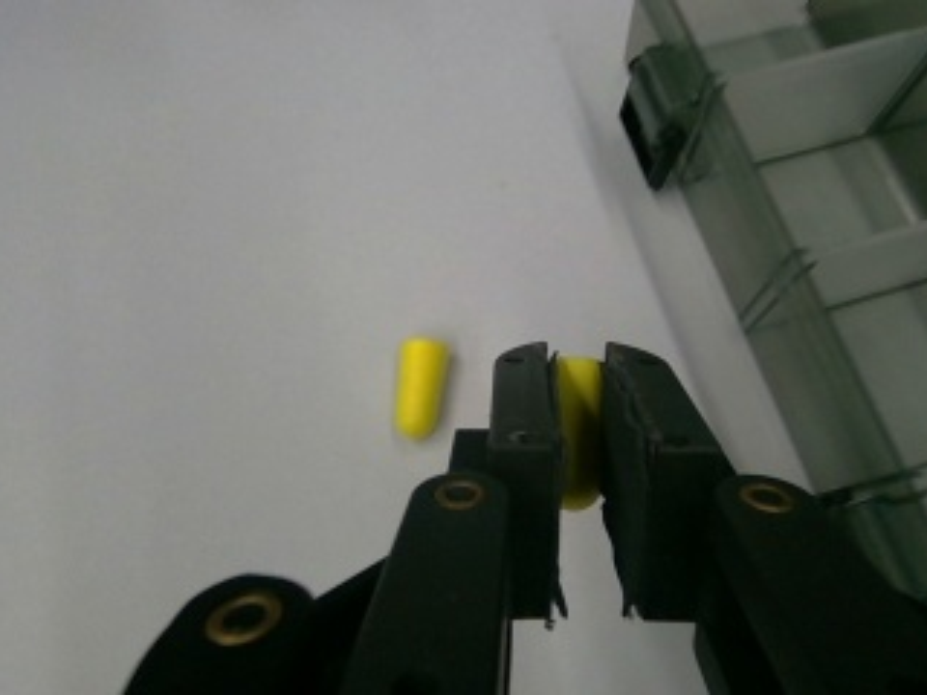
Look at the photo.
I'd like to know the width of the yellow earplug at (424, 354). 11 mm
